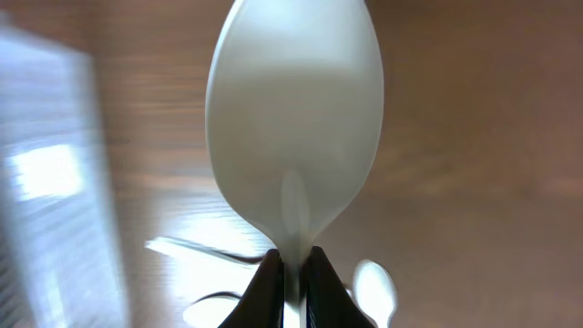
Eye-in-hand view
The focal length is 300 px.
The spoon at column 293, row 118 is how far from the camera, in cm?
11.9cm

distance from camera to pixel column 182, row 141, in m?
0.272m

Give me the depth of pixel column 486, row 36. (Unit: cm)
24.7cm

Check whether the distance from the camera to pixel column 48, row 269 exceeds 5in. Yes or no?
yes

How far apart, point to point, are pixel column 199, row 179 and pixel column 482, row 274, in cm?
29.5cm

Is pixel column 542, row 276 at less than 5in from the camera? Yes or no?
no

